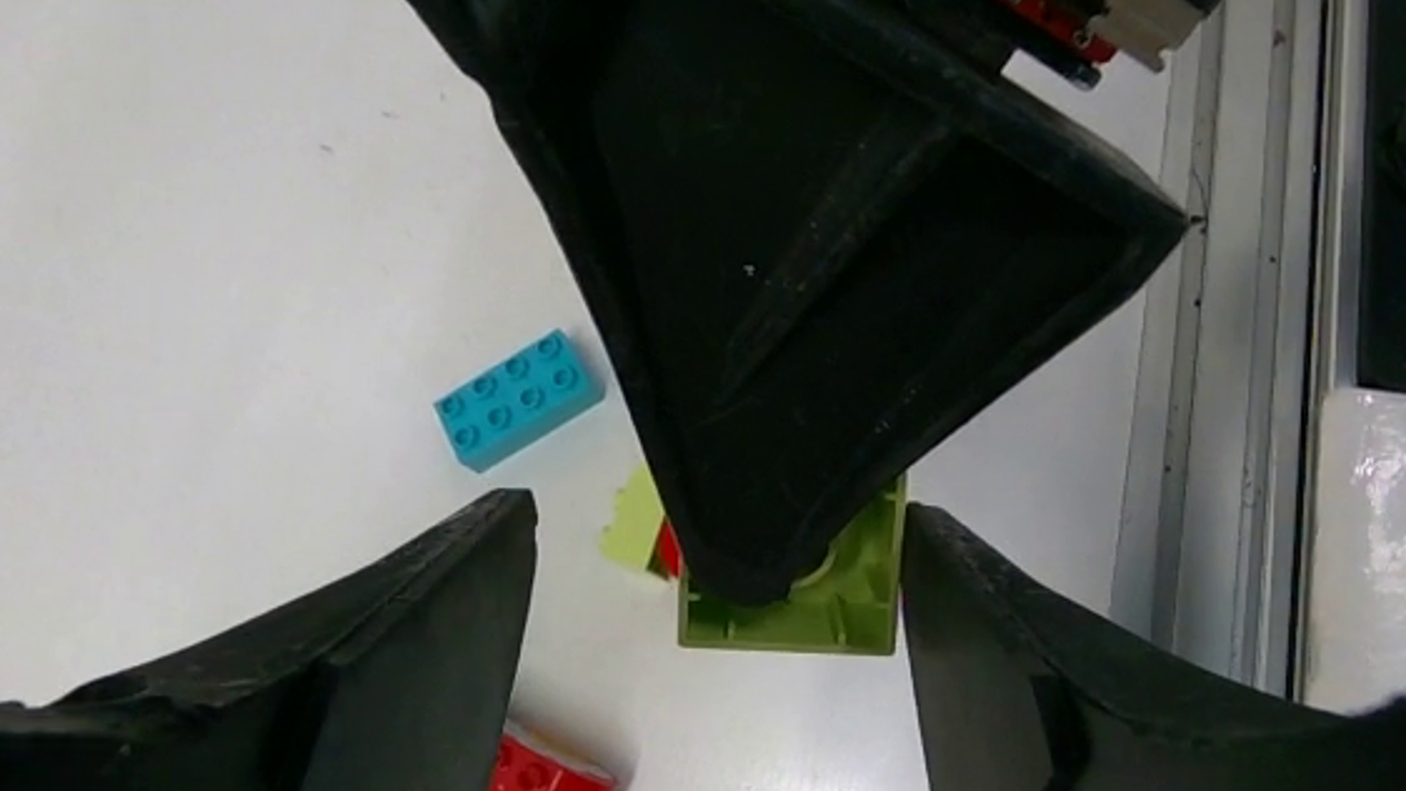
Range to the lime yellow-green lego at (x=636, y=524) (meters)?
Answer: Approx. 0.372 meters.
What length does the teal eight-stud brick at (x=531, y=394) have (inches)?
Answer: Approx. 2.5 inches.
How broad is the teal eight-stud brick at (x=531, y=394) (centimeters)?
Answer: Approx. 3.6 centimeters.
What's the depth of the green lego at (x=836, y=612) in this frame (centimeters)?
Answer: Approx. 14.5 centimeters.
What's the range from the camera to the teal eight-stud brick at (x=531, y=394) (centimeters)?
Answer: Approx. 40.9 centimeters.
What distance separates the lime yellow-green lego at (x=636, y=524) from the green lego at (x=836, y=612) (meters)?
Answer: Approx. 0.234 meters.
